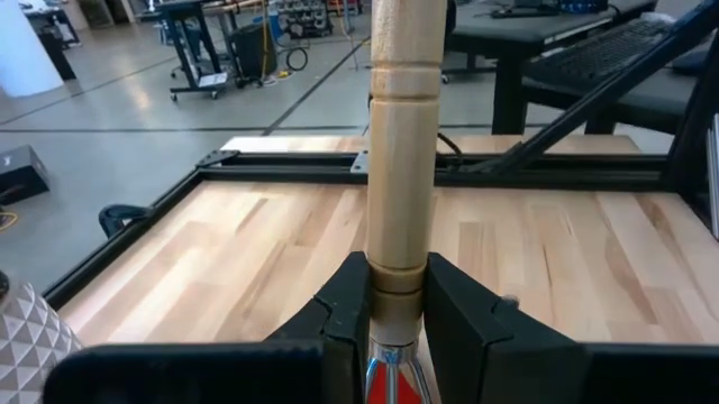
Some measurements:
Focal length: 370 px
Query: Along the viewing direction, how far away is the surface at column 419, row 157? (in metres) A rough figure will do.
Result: 0.08 metres
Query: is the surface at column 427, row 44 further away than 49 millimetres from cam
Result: yes
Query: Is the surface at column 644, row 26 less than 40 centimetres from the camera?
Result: no
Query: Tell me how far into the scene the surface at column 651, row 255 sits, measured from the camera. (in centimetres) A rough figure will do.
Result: 39 centimetres
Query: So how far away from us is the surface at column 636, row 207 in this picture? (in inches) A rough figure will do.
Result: 18 inches
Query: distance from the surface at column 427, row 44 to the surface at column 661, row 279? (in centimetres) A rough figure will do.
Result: 42 centimetres
